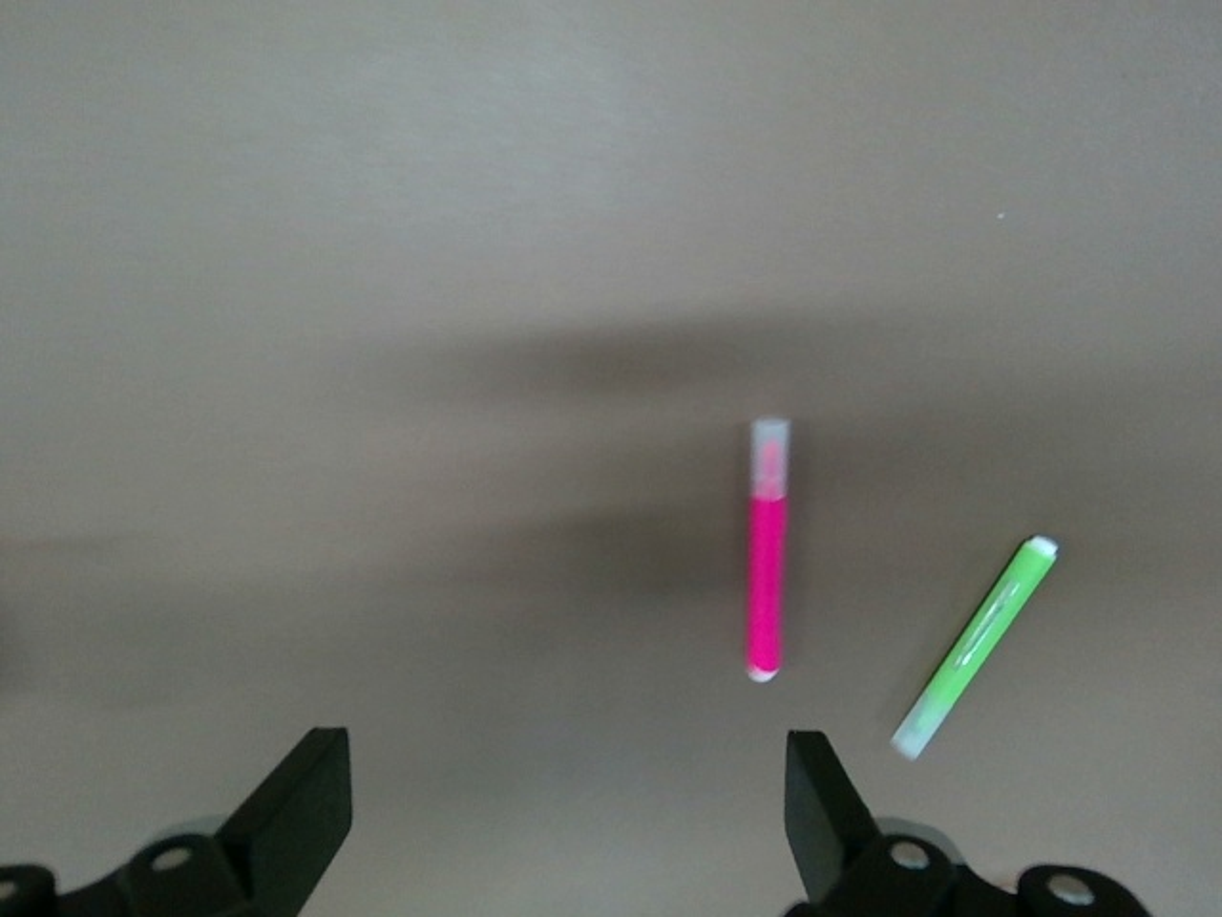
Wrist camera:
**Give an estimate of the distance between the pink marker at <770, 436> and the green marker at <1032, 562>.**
14.2 cm.

